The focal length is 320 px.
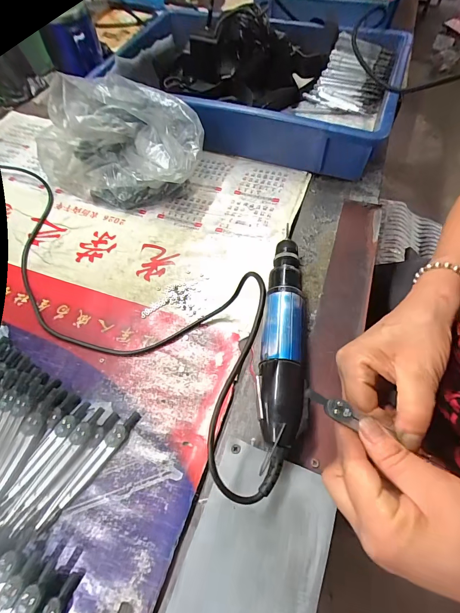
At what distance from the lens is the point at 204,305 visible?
351mm

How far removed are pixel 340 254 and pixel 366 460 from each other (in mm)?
238

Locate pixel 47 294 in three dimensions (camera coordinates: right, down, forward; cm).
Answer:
(-20.9, -1.4, 37.0)

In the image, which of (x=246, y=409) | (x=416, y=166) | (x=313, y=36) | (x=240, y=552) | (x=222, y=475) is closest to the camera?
(x=240, y=552)

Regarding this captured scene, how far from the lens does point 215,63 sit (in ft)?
1.789

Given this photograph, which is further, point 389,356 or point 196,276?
point 196,276

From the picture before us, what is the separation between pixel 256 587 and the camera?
225mm

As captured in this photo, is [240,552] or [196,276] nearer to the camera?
[240,552]

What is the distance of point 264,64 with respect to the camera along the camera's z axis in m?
0.513

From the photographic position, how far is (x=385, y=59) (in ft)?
1.655

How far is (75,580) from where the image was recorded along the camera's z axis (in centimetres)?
23.7

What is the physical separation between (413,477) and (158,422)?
0.655 feet

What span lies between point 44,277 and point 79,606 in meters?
0.311

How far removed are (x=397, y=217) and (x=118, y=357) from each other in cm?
107.5

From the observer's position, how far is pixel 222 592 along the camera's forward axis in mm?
223

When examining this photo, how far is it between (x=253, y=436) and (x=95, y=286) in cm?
24.1

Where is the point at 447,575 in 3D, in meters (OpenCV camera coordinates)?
(0.107, 0.133, 0.160)

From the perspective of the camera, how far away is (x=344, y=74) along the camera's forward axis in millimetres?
504

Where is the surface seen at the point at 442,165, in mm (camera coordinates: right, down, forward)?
(892, -594, 1361)

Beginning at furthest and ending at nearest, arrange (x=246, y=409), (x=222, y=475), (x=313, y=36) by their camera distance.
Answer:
1. (x=313, y=36)
2. (x=246, y=409)
3. (x=222, y=475)

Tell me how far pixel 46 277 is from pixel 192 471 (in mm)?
274

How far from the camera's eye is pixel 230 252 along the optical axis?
385mm
